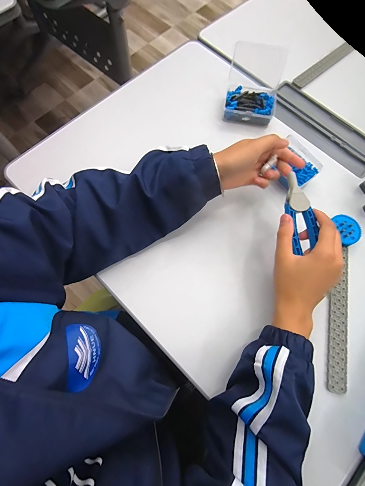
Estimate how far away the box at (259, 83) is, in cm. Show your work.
Edge pixels: (262, 44), (246, 123)
Actual size ≈ 15.1 cm
Size in pixels = √((262 - 246)² + (123 - 44)²) = 81 px
Focal length ≈ 250 px
Depth = focal length · actual size / size in pixels = 250 · 15.1 / 81 = 46.6 cm
